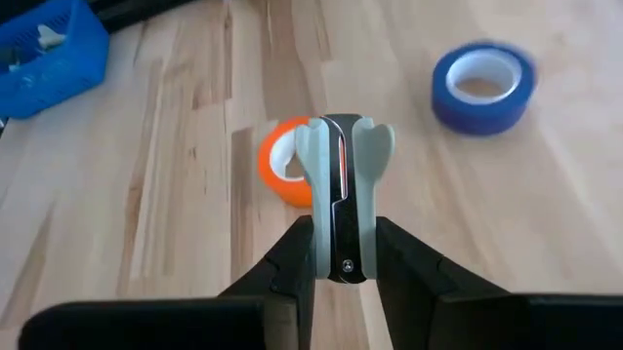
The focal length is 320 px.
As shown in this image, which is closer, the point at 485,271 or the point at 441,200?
the point at 485,271

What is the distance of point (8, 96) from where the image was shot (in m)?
0.356

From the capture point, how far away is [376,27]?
28.3 cm

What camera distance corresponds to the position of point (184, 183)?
0.272 m

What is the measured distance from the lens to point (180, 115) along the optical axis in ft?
1.023

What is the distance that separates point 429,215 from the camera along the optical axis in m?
0.198

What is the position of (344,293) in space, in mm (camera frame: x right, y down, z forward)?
(20, 74, 194)

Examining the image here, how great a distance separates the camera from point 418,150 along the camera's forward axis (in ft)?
0.721

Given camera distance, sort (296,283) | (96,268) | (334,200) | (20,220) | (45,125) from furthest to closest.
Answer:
(45,125), (20,220), (96,268), (334,200), (296,283)

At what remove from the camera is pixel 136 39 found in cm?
40.0

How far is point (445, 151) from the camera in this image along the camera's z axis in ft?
0.699

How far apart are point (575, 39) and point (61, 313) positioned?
0.305 m

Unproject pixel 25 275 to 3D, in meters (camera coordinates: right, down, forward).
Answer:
(-0.252, 0.089, 0.280)

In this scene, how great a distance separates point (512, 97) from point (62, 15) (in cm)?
48.9

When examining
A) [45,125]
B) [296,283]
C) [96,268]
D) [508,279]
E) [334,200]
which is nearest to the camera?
[296,283]

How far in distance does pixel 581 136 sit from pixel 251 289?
22.6 centimetres

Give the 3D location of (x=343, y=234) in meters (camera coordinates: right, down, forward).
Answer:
(0.010, 0.019, 0.099)

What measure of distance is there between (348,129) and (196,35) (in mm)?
331

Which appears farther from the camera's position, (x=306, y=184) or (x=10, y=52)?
(x=10, y=52)

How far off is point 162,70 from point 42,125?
0.544 ft

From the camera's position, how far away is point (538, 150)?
195 mm

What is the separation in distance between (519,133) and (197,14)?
14.50 inches
